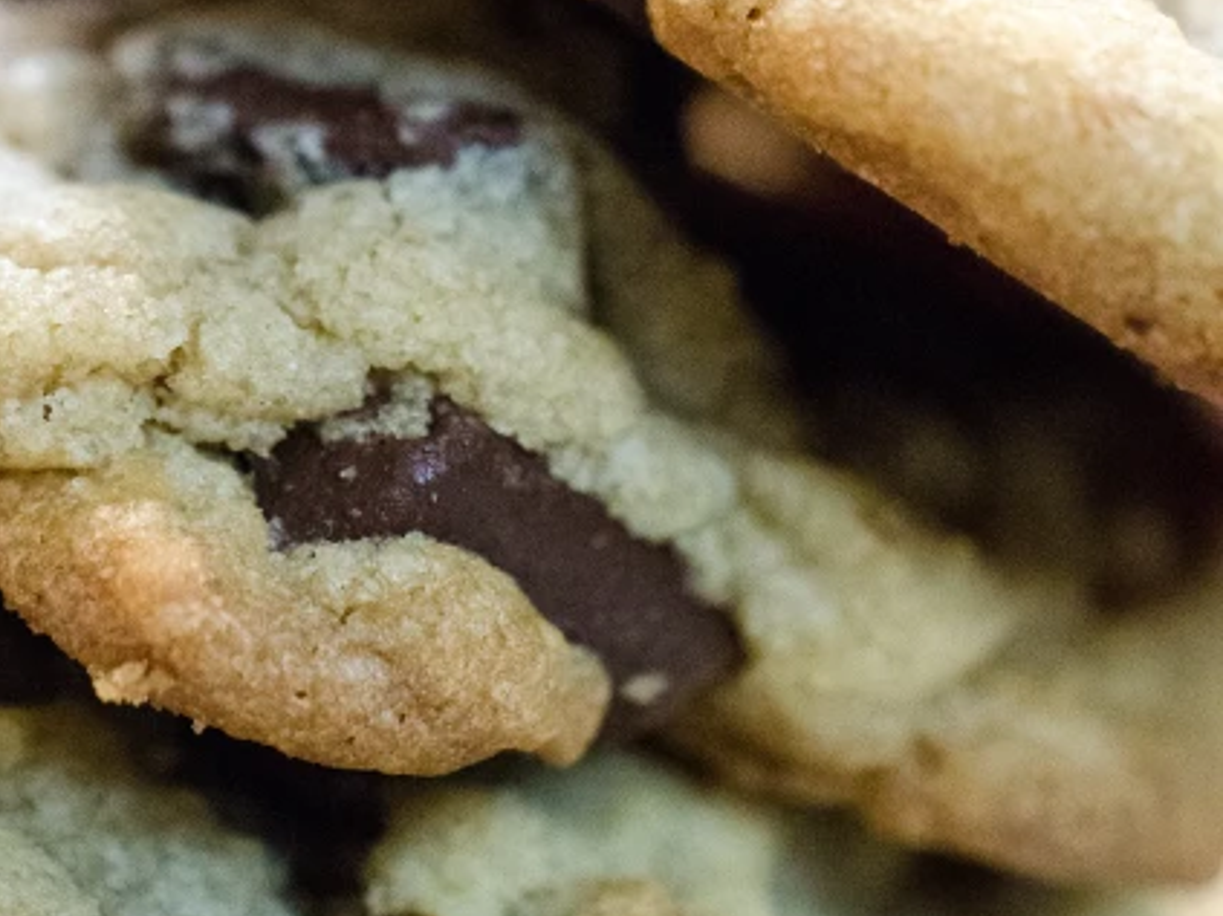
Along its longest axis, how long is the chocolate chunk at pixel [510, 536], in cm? 1.8
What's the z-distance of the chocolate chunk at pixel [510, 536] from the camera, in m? 0.099
